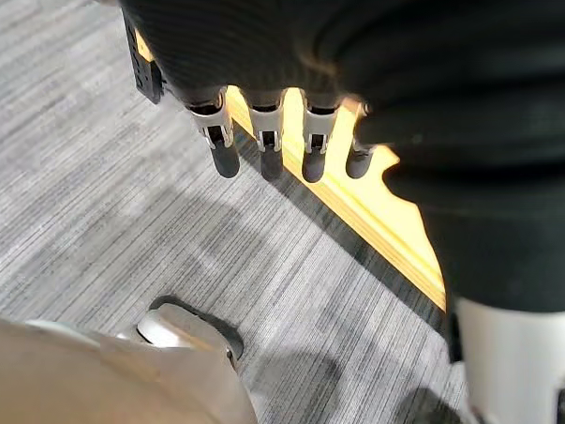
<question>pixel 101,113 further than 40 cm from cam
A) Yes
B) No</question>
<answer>A</answer>
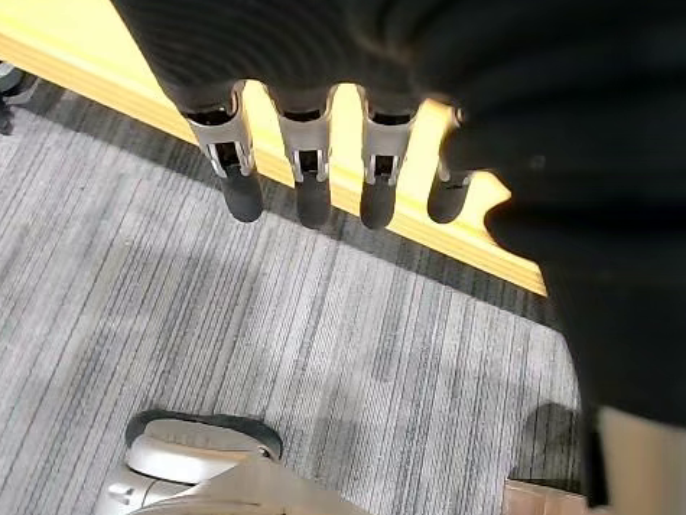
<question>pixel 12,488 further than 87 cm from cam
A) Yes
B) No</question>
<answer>B</answer>
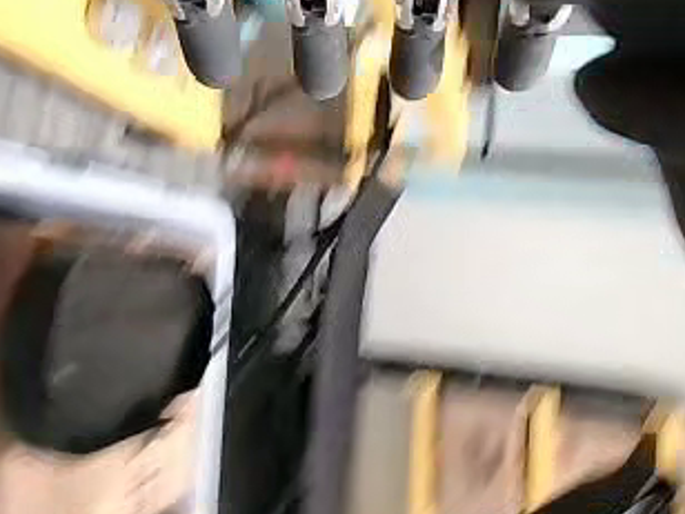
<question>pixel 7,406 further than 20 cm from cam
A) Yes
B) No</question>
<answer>A</answer>
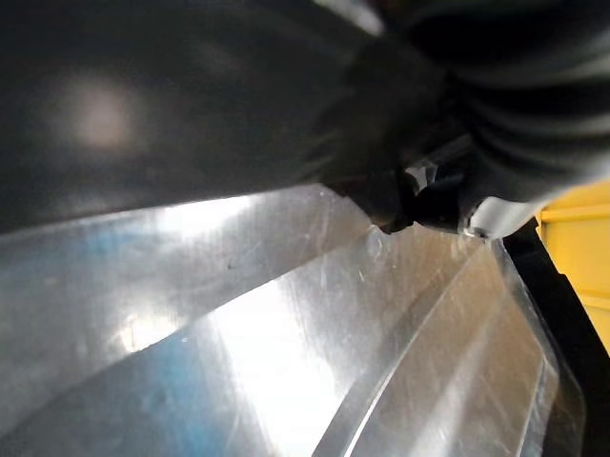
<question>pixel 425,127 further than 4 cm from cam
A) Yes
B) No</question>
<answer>A</answer>
